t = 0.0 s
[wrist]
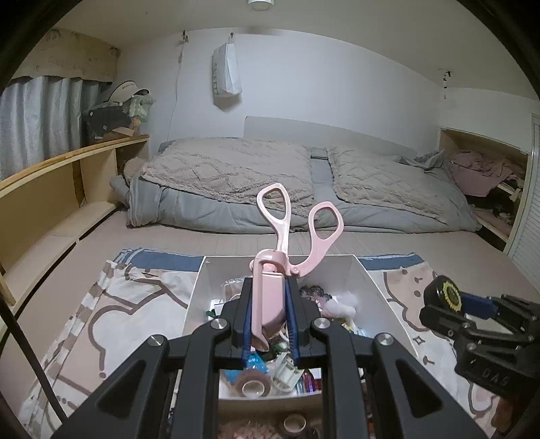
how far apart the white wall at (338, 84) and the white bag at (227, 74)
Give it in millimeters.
602 millimeters
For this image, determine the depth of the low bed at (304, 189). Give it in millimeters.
773 millimeters
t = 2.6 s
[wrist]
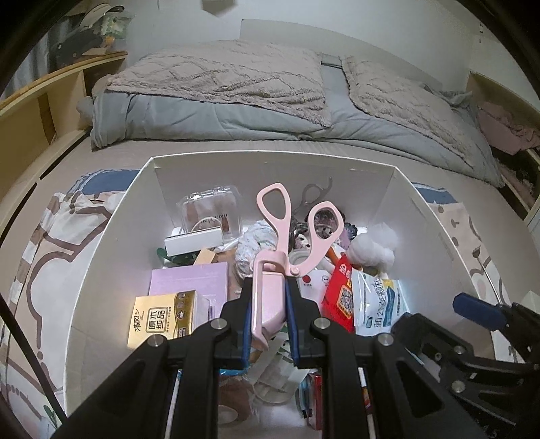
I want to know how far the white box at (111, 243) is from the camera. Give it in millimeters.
131 millimeters
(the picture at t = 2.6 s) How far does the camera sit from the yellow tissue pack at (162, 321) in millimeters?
138 millimeters
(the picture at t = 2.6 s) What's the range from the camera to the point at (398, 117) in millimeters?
531 millimeters
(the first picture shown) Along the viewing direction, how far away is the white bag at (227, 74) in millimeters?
763 millimeters
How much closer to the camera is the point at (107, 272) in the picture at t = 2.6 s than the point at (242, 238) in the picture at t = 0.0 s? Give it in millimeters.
566 millimeters
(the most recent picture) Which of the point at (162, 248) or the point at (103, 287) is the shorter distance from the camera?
The point at (103, 287)
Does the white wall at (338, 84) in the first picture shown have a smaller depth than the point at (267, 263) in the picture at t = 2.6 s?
No
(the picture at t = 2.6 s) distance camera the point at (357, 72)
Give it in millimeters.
557 millimeters
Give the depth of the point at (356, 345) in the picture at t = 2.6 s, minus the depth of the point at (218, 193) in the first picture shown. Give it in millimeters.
-653 millimeters
